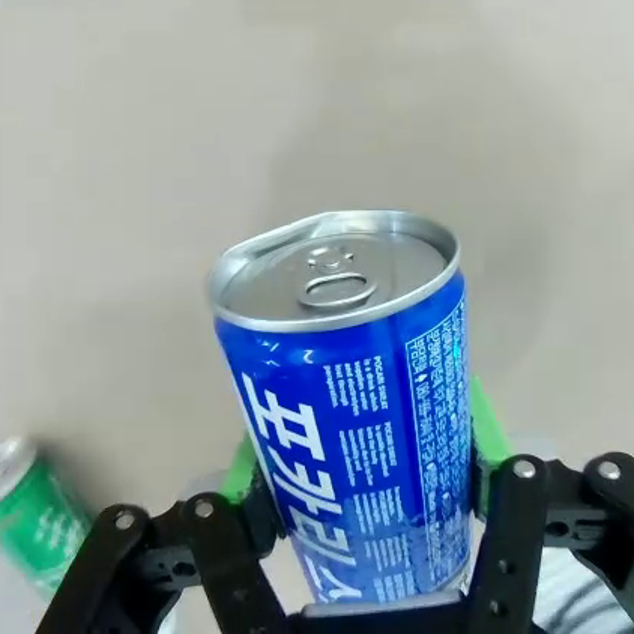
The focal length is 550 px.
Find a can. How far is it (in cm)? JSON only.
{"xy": [341, 307], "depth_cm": 9.4}
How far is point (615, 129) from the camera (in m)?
0.197
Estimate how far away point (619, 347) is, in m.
0.239
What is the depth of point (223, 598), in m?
0.078
